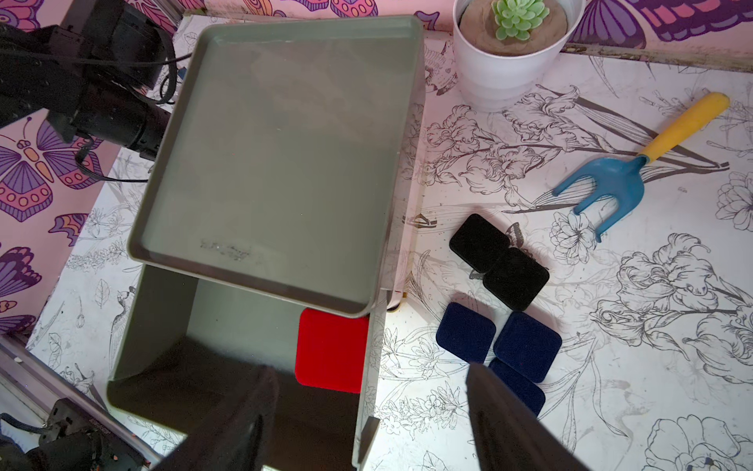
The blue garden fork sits 393 mm from the gripper's fingertips.
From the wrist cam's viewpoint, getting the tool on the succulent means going up.
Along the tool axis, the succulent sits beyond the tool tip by 279 mm.
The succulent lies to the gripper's right.
